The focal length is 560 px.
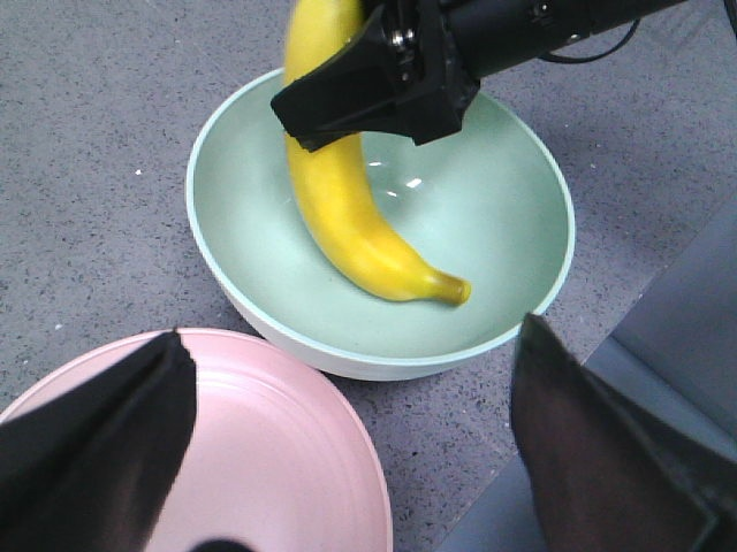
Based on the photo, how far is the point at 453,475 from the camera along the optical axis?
30.2 centimetres

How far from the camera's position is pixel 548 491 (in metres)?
0.100

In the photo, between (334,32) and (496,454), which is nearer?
(334,32)

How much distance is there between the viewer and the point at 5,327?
1.021 ft

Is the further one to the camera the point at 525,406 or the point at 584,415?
the point at 525,406

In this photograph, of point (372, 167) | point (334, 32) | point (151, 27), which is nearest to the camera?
point (334, 32)

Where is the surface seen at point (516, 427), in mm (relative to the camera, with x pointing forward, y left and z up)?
(116, -30, -36)

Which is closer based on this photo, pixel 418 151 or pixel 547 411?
pixel 547 411

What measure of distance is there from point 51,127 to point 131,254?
0.125m

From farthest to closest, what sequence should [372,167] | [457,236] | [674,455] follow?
[372,167] > [457,236] > [674,455]

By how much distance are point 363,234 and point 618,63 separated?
1.201 feet

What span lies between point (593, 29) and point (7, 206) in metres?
0.345

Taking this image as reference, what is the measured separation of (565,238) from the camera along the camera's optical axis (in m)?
0.277

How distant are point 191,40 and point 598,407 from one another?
18.26 inches

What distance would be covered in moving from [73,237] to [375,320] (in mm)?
192

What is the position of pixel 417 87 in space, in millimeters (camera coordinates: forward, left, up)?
(213, -18, 61)

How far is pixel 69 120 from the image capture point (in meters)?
0.401

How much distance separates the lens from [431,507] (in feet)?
0.958

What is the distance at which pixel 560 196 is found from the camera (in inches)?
11.57

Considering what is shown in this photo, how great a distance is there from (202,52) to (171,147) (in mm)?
107

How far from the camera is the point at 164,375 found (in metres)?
0.096

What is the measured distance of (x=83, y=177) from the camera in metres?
0.375

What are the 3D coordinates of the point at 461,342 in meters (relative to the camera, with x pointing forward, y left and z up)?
(0.295, -0.048, -0.048)
